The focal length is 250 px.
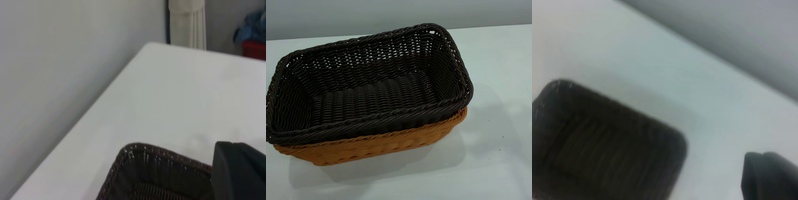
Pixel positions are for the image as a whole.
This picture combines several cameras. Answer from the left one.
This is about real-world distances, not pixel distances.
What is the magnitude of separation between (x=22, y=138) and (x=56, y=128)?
0.372 ft

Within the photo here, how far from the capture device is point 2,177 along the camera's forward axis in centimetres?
64.2

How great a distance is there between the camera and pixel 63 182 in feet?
2.078

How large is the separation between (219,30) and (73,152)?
93.4 centimetres

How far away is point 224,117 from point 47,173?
48.5 centimetres

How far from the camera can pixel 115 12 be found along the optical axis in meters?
0.816

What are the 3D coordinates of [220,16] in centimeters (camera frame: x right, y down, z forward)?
(39.5, -40.4, 119.6)

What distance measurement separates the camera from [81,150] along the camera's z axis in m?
0.691

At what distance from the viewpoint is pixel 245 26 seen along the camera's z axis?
3.672 feet

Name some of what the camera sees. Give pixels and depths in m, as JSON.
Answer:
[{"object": "black basket", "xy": [153, 174], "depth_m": 0.536}, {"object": "white radiator", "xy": [187, 23], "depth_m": 1.068}]

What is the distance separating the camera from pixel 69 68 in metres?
0.725

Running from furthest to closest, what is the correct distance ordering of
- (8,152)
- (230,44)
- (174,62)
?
(230,44)
(174,62)
(8,152)

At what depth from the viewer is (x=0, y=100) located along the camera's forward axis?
573mm

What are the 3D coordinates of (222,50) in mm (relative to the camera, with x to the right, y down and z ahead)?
(445, -266, 1307)

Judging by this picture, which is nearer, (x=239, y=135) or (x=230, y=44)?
(x=239, y=135)

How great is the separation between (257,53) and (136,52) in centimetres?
52.5

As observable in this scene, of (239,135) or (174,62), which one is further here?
(174,62)

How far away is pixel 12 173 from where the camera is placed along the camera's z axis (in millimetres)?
667
